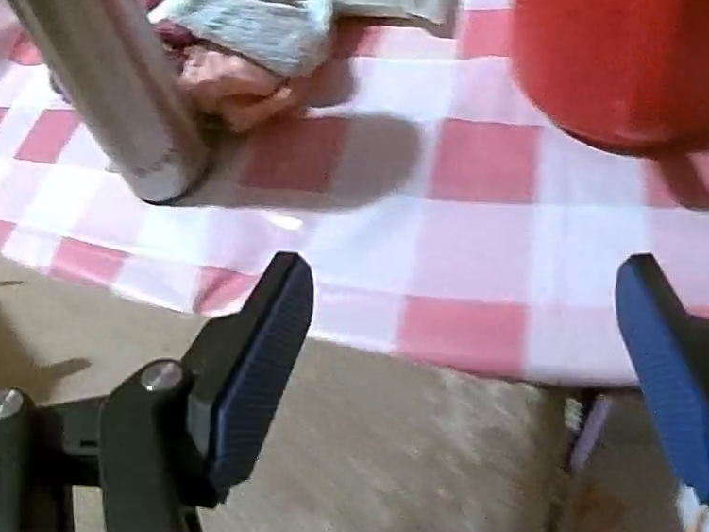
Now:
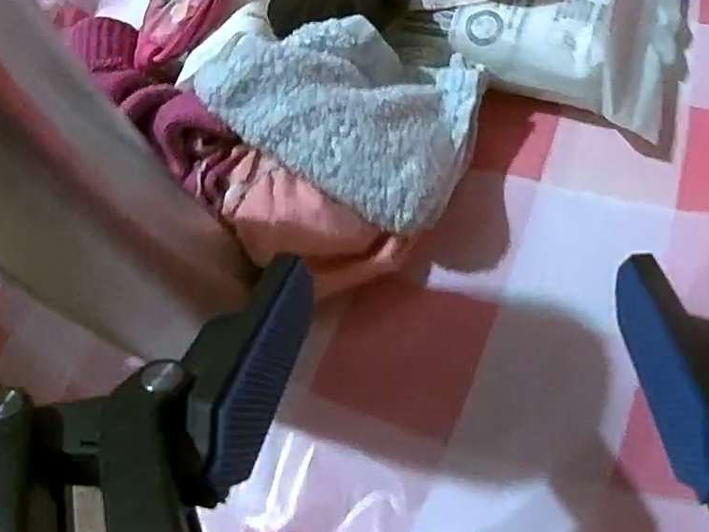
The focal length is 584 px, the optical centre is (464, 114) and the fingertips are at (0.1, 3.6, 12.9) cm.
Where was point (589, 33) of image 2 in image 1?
out of view
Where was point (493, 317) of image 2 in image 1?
[349, 125]
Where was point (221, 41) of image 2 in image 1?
out of view
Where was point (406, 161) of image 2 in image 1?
[291, 32]
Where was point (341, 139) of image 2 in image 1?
[253, 22]
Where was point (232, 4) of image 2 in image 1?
out of view
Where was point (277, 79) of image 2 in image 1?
out of view
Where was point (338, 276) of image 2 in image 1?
[254, 109]
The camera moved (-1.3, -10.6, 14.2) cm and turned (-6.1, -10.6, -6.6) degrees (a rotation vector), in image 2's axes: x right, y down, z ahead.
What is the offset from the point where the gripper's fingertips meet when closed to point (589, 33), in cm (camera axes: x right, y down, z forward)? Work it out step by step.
Same point in image 1: out of view, so can't triangulate
Depth by eye ≈ 22.8 cm
Right of the camera = (x - centre x) * depth / focal length = (589 - 464) * 22.8 / 584 = 4.9 cm
Down from the camera = (y - centre y) * depth / focal length = (33 - 114) * 22.8 / 584 = -3.2 cm
From the fingertips = (right, down, depth) - fingertips = (4.9, -3.2, 22.8) - (0.1, 3.6, 12.9) = (4.8, -6.8, 9.9) cm
Is that point where the fingertips would close? no
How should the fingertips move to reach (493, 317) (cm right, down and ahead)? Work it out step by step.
Same point in image 1: (349, 125)
Lens distortion: small
Without the rotation = (349, 125) rotated by (6.1, 10.6, 6.6) degrees = (461, 56)
Shift in y = 56 - 317 = -261 px
Pixels from centre = 56 - 114 = -58 px
Depth = (focal length * move down - pixels from centre * move ahead) / shift = (584 * (-10.6) - (-58) * 14.2) / (-261) = (-6190.4 - (-823.6)) / (-261) = -5366.8 / (-261) = 20.6 cm
Right of the camera ≈ 1.0 cm
Down from the camera ≈ 7.5 cm
From the fingertips = (right, down, depth) - fingertips = (1.0, 7.5, 20.6) - (0.1, 3.6, 12.9) = (0.9, 3.9, 7.7) cm
Is that point where the fingertips would close? no
